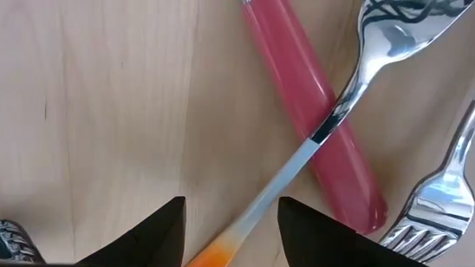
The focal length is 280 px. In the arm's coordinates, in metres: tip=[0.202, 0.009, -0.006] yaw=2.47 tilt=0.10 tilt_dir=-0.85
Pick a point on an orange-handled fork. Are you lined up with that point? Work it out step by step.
Orange-handled fork: pixel (273, 195)
Going straight down, the gripper lands at: (231, 197)
Gap right in the picture ≈ 0.015 m
Gap up in the picture ≈ 0.005 m
Picture right, in the arm's axes = (cos(yaw), sin(yaw)) = (cos(2.47), sin(2.47)) = (-0.783, 0.622)
Picture up, in the arm's axes = (-sin(yaw), cos(yaw)) = (-0.622, -0.783)
Move = gap right × picture right + gap up × picture up = 0.015 × (-0.783, 0.622) + 0.005 × (-0.622, -0.783) = (-0.015, 0.005) m
Target = tip + move = (0.202, 0.009) + (-0.015, 0.005) = (0.187, 0.014) m
Distance to move = √((-0.015)² + 0.005²) = 0.016 m
Lined up (within 0.02 m)? 0.016 < 0.02, so yes
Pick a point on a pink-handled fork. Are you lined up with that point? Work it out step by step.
Pink-handled fork: pixel (316, 121)
Going straight down, the gripper lands at: (231, 197)
Gap right in the picture ≈ 0.027 m
Gap up in the picture ≈ 0.035 m
Picture right, in the arm's axes = (cos(yaw), sin(yaw)) = (cos(2.47), sin(2.47)) = (-0.783, 0.622)
Picture up, in the arm's axes = (-sin(yaw), cos(yaw)) = (-0.622, -0.783)
Move = gap right × picture right + gap up × picture up = 0.027 × (-0.783, 0.622) + 0.035 × (-0.622, -0.783) = (-0.043, -0.011) m
Target = tip + move = (0.202, 0.009) + (-0.043, -0.011) = (0.159, -0.002) m
Distance to move = √((-0.043)² + (-0.011)²) = 0.044 m
Lined up (within 0.02 m)? 0.044 ≥ 0.02, so no
